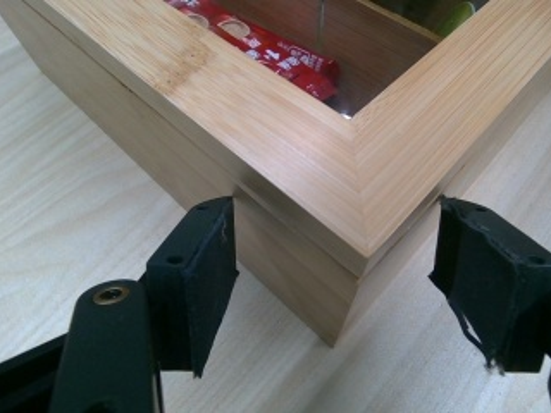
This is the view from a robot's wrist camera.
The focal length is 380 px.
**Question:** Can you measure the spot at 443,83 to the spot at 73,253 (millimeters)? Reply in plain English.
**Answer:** The distance separating the spot at 443,83 and the spot at 73,253 is roughly 160 mm.

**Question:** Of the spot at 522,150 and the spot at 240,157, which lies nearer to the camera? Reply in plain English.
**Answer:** Between the spot at 522,150 and the spot at 240,157, the one more in the foreground is the spot at 240,157.

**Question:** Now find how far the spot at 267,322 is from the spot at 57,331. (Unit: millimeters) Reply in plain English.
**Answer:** From the spot at 57,331 to the spot at 267,322 it is 82 mm.

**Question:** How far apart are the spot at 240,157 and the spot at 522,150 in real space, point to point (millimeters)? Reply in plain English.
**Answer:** The actual distance between the spot at 240,157 and the spot at 522,150 is close to 168 mm.

